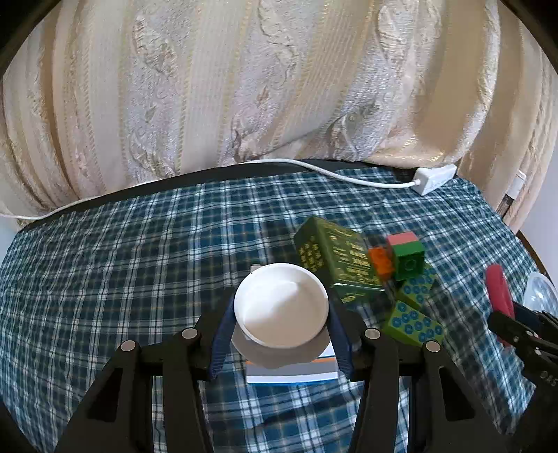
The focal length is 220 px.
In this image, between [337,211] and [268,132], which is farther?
[268,132]

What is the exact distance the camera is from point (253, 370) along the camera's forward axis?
0.124 m

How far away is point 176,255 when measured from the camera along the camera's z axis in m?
0.216

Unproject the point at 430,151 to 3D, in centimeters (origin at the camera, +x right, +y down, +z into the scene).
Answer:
(27.9, -15.5, 30.1)

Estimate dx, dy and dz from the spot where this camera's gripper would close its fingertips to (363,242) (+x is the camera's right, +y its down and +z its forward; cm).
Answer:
(8.1, -2.8, 6.4)

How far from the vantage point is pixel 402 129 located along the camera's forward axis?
337 millimetres

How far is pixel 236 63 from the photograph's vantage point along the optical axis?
218 millimetres

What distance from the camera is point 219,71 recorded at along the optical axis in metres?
0.224

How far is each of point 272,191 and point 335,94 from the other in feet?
0.545

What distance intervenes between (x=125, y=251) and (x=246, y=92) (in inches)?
10.52

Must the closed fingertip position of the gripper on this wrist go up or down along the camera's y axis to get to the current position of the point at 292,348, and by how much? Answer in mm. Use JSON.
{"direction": "down", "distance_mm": 23}

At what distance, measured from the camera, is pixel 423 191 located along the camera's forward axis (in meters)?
0.313

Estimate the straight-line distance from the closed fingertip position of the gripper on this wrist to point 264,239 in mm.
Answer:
111

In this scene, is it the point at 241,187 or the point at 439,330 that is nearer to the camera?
the point at 439,330

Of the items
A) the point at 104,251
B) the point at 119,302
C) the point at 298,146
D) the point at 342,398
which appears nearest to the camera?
the point at 342,398

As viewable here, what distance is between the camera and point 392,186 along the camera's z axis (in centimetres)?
30.2

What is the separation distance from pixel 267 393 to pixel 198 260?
5.77 inches

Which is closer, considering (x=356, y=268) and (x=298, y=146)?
(x=356, y=268)

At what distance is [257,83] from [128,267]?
293 mm

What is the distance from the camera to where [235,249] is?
0.225m

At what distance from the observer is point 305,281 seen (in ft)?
0.375

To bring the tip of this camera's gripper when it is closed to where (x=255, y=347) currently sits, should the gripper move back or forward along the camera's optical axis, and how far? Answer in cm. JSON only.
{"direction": "back", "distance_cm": 3.0}

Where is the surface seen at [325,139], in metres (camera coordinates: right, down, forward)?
(0.076, -0.157, 0.321)

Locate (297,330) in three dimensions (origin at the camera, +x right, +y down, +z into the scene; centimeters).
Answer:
(0.9, 4.6, 9.6)

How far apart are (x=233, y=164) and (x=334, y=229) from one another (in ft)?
0.793

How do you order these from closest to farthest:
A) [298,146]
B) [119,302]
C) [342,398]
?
[342,398] → [119,302] → [298,146]

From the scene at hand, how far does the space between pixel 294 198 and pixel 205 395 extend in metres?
0.256
